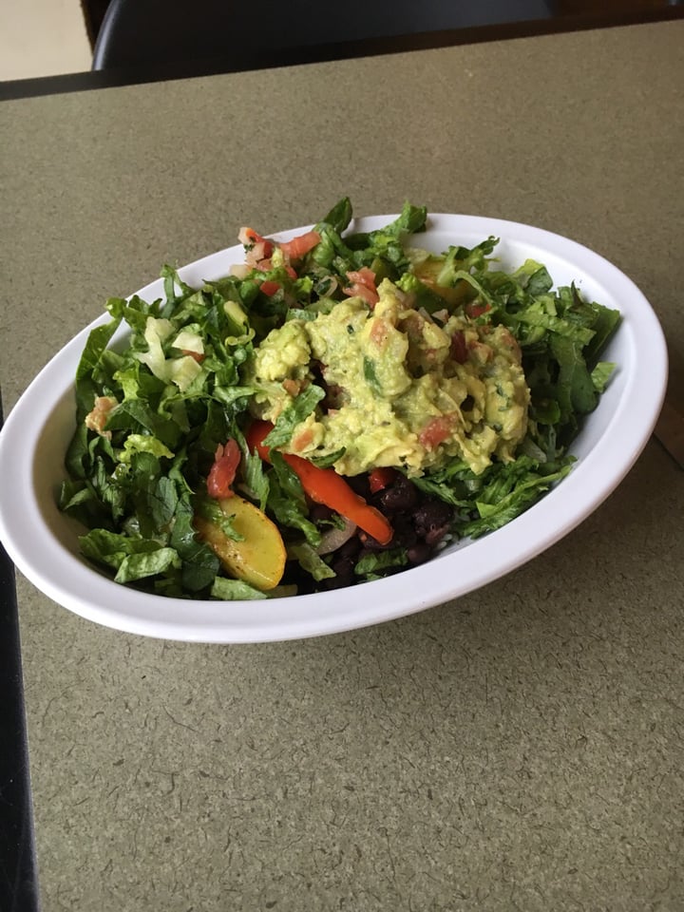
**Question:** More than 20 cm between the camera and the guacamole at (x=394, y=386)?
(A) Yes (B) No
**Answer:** (A)

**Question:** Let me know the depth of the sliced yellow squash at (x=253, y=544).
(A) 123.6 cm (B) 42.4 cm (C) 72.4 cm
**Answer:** (B)

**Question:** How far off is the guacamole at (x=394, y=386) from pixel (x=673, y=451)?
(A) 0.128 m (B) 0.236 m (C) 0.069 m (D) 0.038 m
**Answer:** (A)

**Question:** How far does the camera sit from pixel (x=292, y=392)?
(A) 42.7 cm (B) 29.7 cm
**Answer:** (A)

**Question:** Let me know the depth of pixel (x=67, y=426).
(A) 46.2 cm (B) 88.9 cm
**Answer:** (A)

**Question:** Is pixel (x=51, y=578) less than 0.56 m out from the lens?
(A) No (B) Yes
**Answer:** (B)

